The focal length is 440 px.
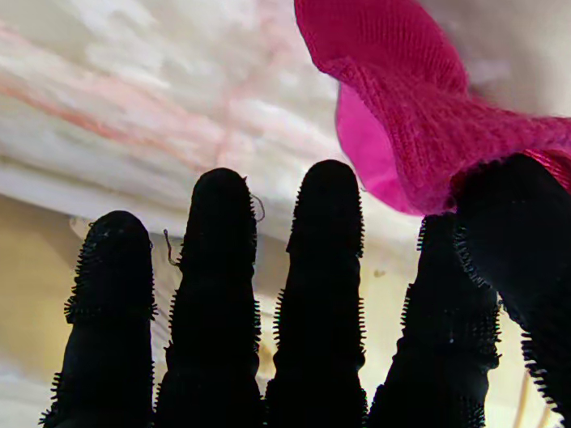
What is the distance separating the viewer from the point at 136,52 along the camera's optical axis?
189 mm

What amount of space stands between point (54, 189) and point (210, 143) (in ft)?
1.221

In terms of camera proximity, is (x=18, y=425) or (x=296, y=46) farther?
(x=18, y=425)

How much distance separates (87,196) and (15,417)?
25.8 cm

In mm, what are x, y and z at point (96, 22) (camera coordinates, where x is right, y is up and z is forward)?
(-73, 74, 173)

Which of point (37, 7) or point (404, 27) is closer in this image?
point (404, 27)

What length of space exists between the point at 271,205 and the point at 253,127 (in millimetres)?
177

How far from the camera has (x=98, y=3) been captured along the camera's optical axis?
6.29 inches

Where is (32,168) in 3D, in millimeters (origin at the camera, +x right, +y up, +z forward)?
(-309, 56, 549)

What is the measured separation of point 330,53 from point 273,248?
529 mm

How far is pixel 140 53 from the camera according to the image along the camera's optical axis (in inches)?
7.38

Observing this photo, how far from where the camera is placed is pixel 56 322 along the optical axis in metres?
0.517

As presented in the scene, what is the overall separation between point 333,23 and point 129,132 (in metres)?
0.232

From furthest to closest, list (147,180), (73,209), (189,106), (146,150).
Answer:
(73,209)
(147,180)
(146,150)
(189,106)

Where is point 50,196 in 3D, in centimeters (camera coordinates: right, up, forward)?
(-29.4, 2.3, 56.3)

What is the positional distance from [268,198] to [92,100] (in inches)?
6.37

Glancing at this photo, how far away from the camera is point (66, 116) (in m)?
0.308

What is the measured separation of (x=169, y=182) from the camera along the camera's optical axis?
43.5 centimetres

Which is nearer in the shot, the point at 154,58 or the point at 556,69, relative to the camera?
the point at 556,69

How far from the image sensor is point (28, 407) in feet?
1.573

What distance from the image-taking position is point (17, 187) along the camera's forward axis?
55.4 cm

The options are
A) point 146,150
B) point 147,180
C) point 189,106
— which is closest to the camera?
point 189,106

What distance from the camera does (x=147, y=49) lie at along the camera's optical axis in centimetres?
18.3
